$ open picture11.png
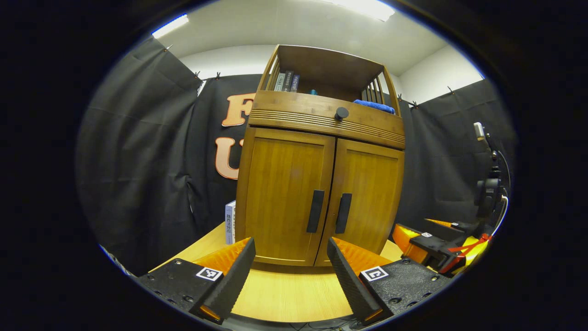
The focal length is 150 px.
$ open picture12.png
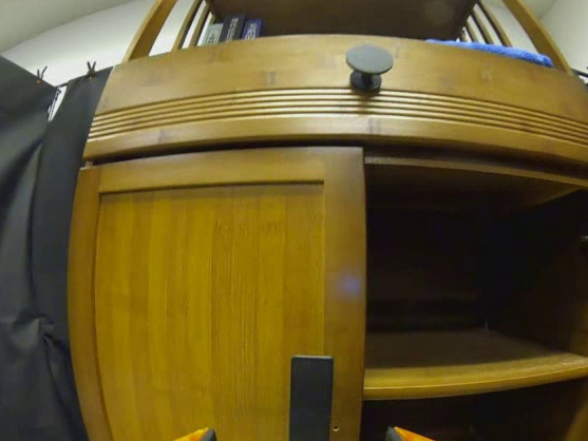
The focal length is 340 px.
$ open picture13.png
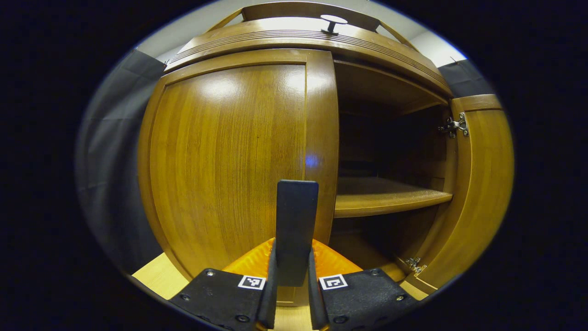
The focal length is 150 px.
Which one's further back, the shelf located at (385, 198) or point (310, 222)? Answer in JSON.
{"result": "shelf located at (385, 198)"}
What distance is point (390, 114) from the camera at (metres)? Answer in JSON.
{"result_m": 0.351}
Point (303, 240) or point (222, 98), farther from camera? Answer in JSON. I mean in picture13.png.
{"result": "point (222, 98)"}
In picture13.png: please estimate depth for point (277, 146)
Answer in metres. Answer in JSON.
{"result_m": 0.139}
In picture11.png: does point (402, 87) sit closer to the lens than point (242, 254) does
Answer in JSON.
{"result": false}
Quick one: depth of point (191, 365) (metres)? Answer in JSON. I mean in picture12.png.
{"result_m": 0.243}
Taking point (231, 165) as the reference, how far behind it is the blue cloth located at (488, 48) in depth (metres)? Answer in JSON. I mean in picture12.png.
{"result_m": 0.044}
